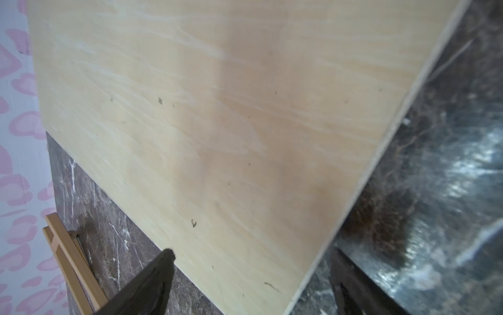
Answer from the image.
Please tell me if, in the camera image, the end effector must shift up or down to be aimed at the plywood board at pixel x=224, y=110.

up

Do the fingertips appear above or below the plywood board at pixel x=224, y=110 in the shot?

below

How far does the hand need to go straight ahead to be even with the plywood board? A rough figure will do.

approx. 59 millimetres

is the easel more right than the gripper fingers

no

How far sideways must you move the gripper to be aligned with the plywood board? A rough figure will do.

18 millimetres to the left

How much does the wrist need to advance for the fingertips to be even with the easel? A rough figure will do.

approx. 158 millimetres

